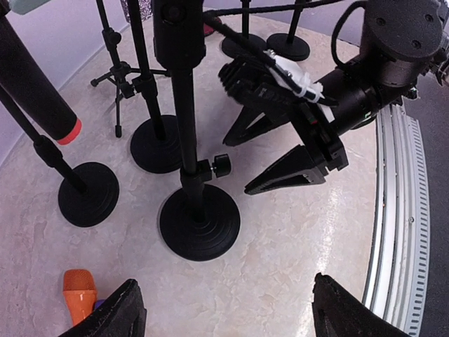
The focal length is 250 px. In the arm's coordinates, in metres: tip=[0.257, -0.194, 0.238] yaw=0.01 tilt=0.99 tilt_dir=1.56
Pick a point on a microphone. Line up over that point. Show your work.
Microphone: pixel (24, 81)
Spot straight below the gripper: (223, 299)
Offset right in the image ≈ -0.156 m
Offset up in the image ≈ 0.128 m
Image right, in the arm's axes = (cos(yaw), sin(yaw)) = (cos(0.01), sin(0.01)) = (1.000, 0.010)
Image up, in the arm's axes = (-sin(yaw), cos(yaw)) = (-0.010, 1.000)
Move = offset right × image right + offset up × image up = -0.156 × (1.000, 0.010) + 0.128 × (-0.010, 1.000) = (-0.157, 0.126) m
New position = tip + move = (0.257, -0.194) + (-0.157, 0.126) = (0.100, -0.068) m
Length of the move = √((-0.157)² + 0.126²) = 0.201 m
Lined up before moving (within 0.02 m)? 0.201 ≥ 0.02, so no
